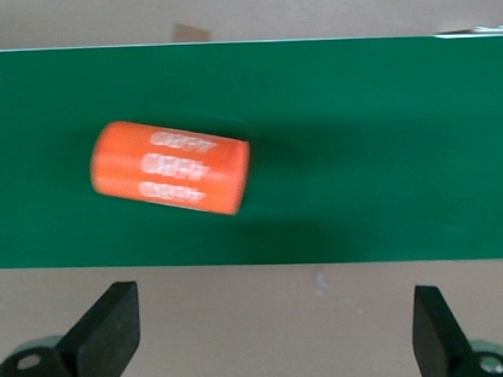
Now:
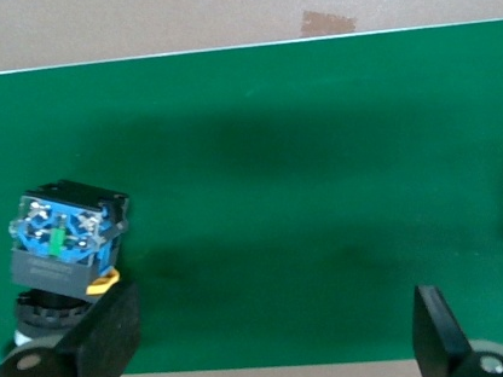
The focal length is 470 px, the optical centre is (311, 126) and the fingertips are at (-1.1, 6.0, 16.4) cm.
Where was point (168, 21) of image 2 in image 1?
[76, 23]
